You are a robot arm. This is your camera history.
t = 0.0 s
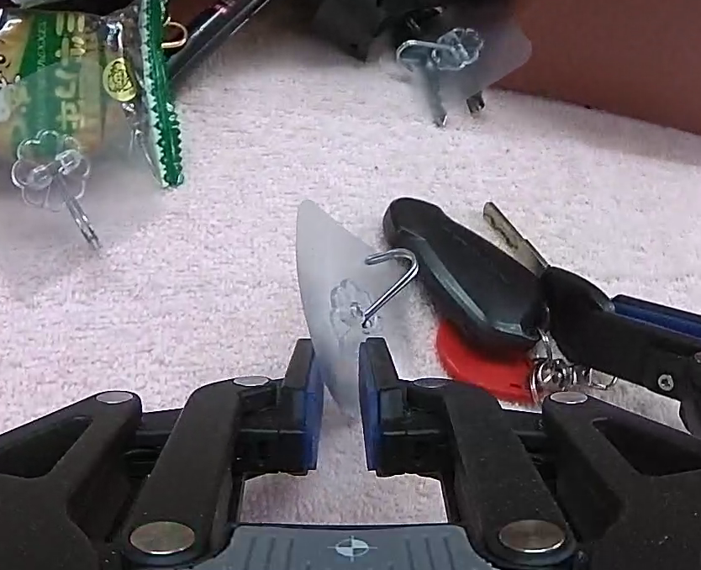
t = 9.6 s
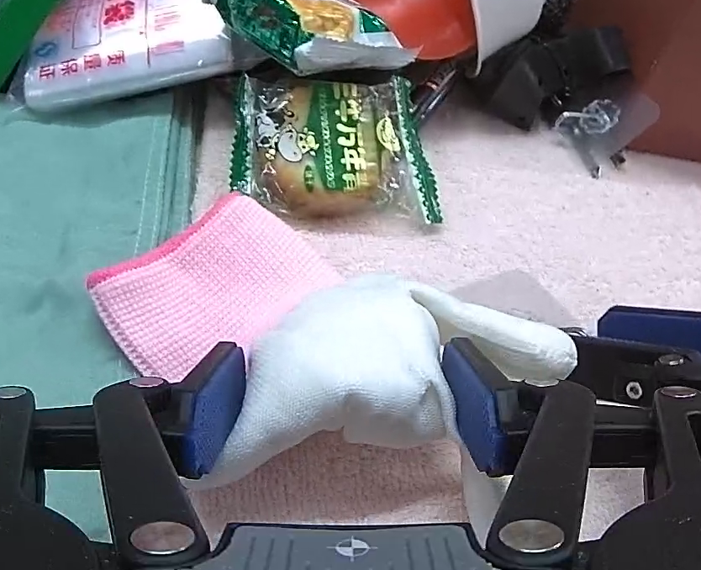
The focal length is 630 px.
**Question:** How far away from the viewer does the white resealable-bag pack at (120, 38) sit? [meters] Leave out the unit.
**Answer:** 0.255

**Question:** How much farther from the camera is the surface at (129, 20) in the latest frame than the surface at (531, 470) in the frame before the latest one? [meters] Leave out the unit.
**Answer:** 0.182

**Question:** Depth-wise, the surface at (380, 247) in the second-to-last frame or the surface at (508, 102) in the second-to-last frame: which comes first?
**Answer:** surface at (380, 247) in the second-to-last frame

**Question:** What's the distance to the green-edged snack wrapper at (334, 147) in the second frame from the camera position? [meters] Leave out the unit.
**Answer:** 0.234

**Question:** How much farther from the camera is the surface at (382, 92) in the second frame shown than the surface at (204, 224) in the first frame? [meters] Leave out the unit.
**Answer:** 0.049

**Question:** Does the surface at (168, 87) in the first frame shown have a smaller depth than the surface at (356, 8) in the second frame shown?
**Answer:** Yes.

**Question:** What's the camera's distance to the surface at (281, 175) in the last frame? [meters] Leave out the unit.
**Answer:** 0.229

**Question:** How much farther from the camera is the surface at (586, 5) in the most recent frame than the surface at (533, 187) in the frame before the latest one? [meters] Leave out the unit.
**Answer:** 0.100

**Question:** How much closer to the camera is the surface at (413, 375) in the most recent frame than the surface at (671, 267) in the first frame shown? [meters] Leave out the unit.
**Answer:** 0.119

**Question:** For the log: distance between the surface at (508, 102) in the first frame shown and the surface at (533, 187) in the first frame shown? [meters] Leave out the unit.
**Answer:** 0.054

